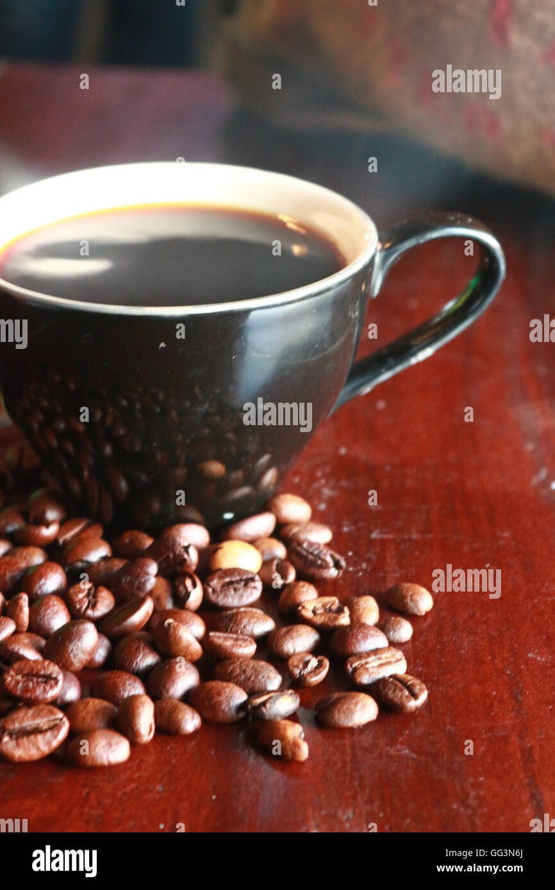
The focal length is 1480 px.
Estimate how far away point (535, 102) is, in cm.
38.9
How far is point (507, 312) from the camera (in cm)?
37.5
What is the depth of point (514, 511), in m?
0.294
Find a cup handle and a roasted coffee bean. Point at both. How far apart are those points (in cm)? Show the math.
Cup handle: at (445, 316), depth ≈ 29.5 cm
Roasted coffee bean: at (248, 675), depth ≈ 24.7 cm
Offset across the image ≈ 7.5 cm
Depth offset = 29.5 - 24.7 = 4.8 cm
Distance = √(offset across the image² + depth offset²) = √(7.5² + 4.8²) = 8.9 cm
